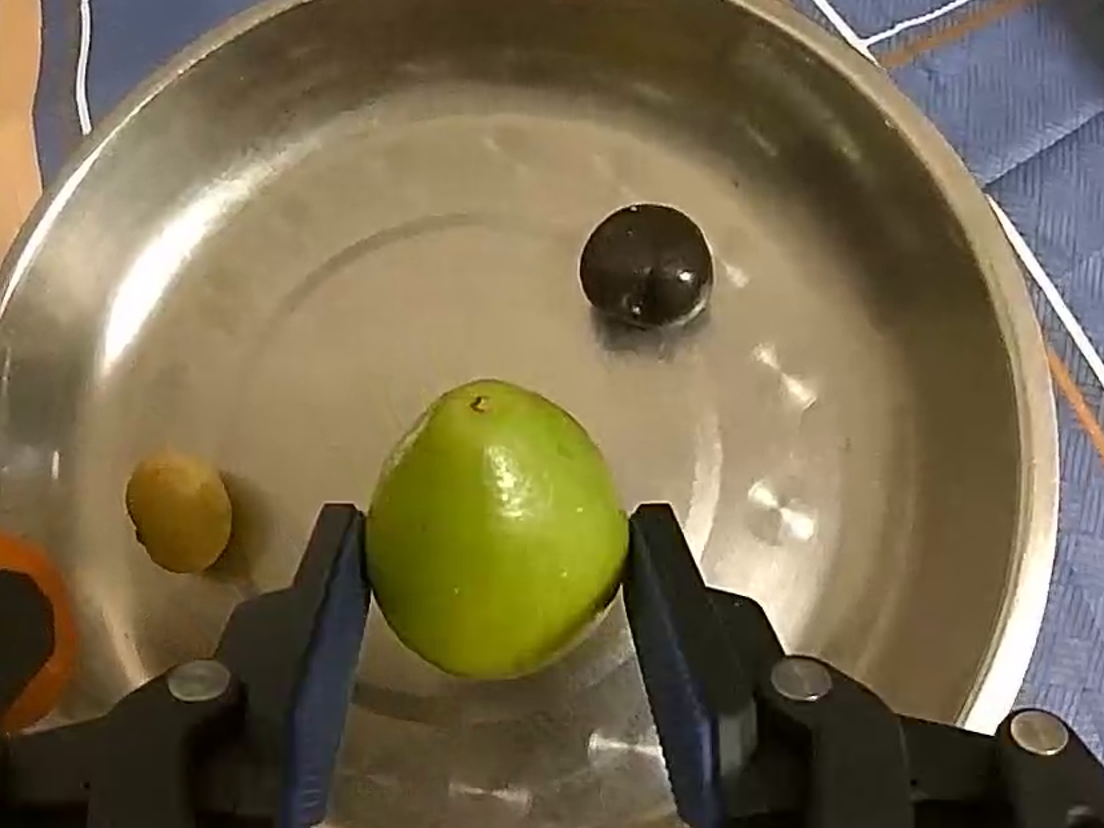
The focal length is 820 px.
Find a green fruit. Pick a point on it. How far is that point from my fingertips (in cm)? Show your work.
Where the fingertips would meet: pixel (495, 542), depth ≈ 12.9 cm
Green fruit: pixel (495, 523), depth ≈ 9.8 cm
Forward = object depth - fingertip depth = 9.8 - 12.9 = -3.1 cm
Right of the fingertips ≈ 0.0 cm
Down from the fingertips ≈ -1.1 cm
Total distance = √(forward² + right² + down²) = √((-3.1)² + 0.0² + (-1.1)²) = 3.3 cm
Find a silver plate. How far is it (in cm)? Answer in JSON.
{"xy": [340, 216], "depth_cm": 20.0}
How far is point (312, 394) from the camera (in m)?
0.186
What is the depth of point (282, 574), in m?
0.171
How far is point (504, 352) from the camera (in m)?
0.179
